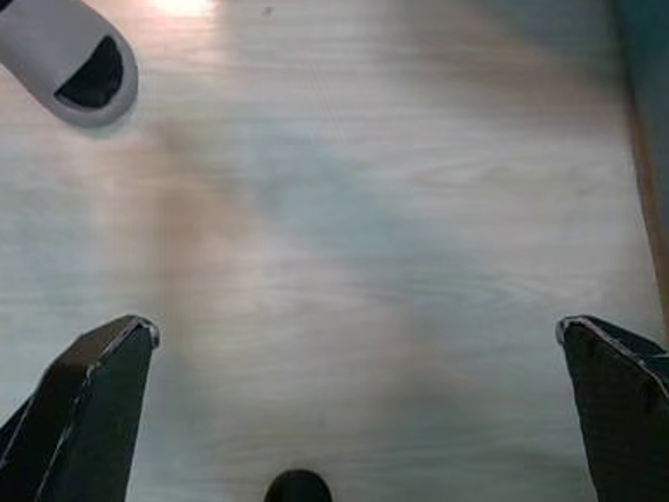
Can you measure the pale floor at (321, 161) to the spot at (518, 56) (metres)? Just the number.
0.280
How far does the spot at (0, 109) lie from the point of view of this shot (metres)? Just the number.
0.683
